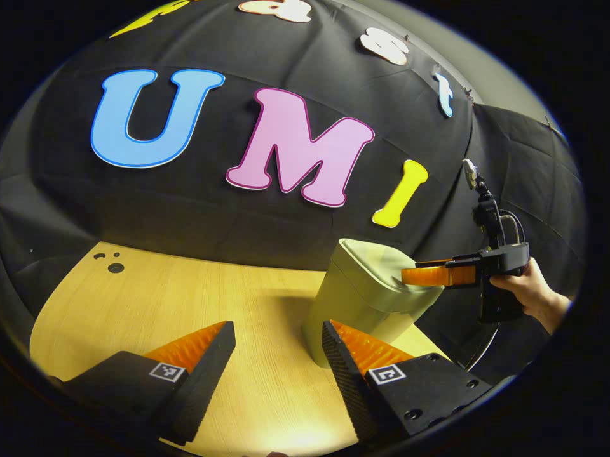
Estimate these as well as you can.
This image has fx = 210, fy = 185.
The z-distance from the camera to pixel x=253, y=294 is 55.7 centimetres.
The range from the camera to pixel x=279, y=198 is 54.8 centimetres.
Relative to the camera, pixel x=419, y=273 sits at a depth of 25.4 centimetres.
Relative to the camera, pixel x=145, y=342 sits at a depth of 25.2 centimetres.
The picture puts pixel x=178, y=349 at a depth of 7.9 centimetres.
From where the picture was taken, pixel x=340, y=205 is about 61.4 centimetres away.
